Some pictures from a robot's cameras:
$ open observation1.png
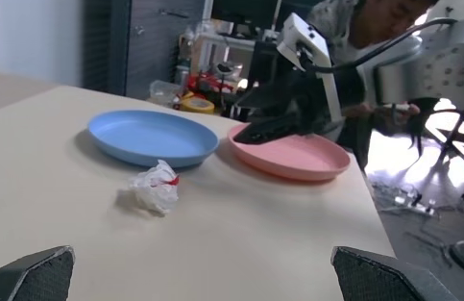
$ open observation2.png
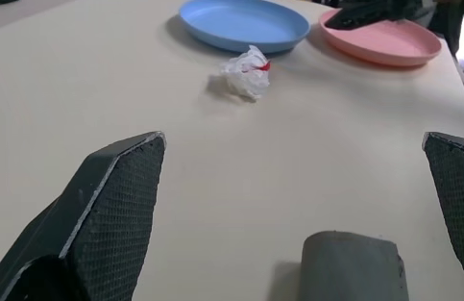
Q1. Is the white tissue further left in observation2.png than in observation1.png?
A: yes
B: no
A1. B

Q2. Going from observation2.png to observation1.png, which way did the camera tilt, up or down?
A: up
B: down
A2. A

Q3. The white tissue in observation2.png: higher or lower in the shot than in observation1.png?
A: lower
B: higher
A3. B

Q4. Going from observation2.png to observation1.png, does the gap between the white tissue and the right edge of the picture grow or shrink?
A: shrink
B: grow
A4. B

